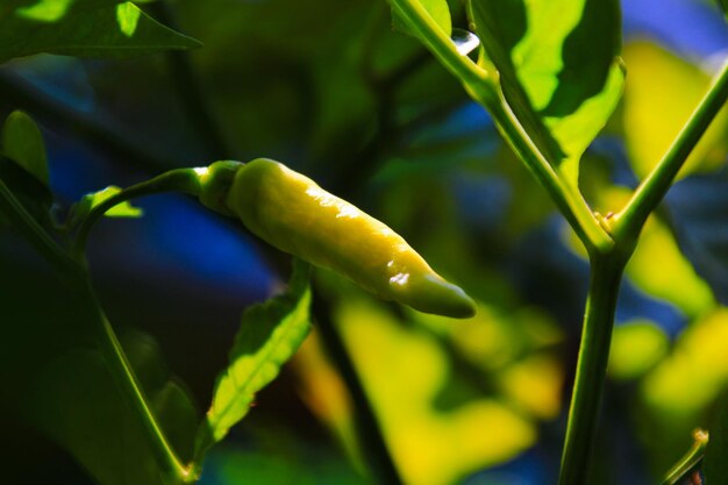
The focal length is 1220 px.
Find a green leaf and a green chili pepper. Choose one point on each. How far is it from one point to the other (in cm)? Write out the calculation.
Green leaf: at (258, 354), depth: about 18.5 cm
Green chili pepper: at (338, 237), depth: about 15.5 cm
Gap in the image plane: about 2.2 cm
Depth gap = 18.5 - 15.5 = 3.0 cm
Distance = sqrt(gap in the image plane^2 + depth gap^2) = sqrt(2.2^2 + 3.0^2) = 3.7 cm
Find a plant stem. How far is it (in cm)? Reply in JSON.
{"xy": [134, 192], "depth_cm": 16.9}
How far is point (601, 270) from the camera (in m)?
0.16
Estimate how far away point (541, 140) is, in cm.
16.0
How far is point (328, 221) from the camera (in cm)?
15.8
